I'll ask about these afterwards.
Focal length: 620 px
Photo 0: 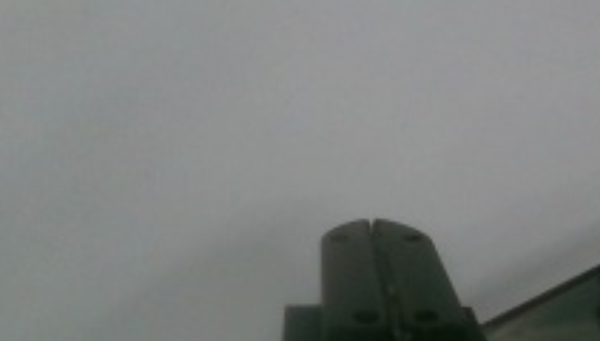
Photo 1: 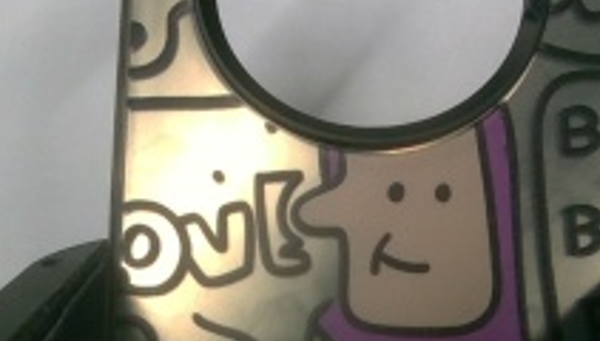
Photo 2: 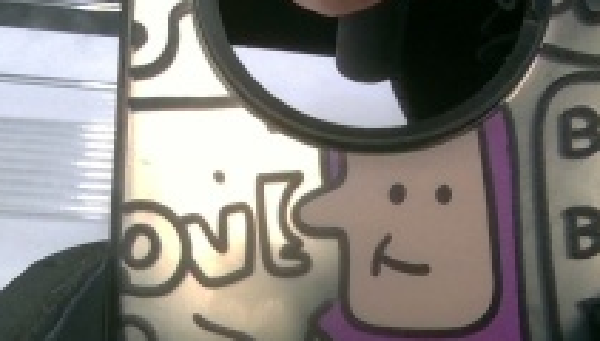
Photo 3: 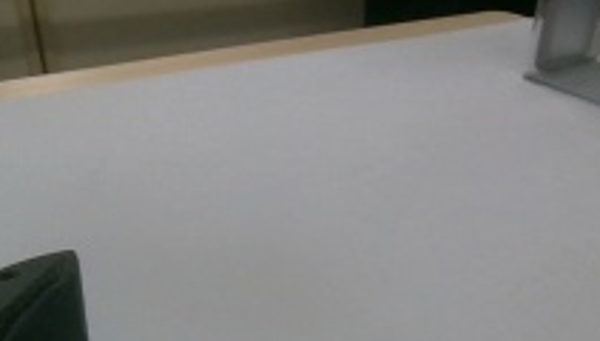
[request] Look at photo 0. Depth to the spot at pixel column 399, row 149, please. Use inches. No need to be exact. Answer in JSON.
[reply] {"result_in": 5}
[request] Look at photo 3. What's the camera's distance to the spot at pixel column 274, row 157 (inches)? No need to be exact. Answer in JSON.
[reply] {"result_in": 14}
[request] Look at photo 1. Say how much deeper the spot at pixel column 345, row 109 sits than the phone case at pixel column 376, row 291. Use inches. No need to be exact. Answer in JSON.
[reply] {"result_in": 3}
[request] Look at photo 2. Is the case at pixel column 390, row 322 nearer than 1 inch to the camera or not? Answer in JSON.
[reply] {"result": false}
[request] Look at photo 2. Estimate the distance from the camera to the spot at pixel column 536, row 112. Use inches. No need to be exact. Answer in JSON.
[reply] {"result_in": 3}
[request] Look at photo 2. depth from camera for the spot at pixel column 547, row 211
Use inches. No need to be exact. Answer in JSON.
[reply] {"result_in": 3}
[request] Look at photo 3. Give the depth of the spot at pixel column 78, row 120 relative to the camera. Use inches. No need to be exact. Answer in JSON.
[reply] {"result_in": 15}
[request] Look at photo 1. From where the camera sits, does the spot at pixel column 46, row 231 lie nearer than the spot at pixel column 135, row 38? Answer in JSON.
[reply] {"result": false}
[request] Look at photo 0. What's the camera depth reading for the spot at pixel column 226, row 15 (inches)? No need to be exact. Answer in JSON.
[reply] {"result_in": 6}
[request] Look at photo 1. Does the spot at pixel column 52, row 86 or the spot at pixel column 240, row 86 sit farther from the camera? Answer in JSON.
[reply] {"result": "spot at pixel column 52, row 86"}
